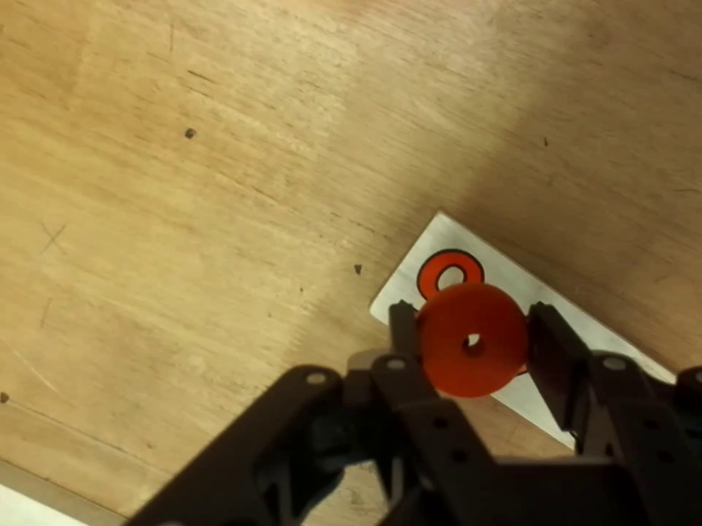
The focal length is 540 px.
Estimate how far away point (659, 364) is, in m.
0.237
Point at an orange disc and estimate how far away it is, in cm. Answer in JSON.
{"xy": [470, 318], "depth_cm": 16.3}
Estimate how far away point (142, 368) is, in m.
0.260
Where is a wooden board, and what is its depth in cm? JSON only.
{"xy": [583, 121], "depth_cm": 21.5}
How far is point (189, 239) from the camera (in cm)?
24.1
